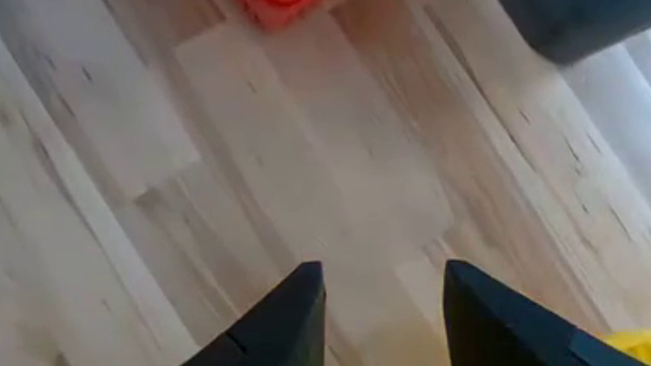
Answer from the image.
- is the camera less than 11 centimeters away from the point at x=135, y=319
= no
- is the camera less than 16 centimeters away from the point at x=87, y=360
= no
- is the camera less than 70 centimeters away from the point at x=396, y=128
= yes
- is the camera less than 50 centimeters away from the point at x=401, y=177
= yes
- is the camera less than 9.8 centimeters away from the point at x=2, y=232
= no
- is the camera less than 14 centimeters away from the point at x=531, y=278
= no
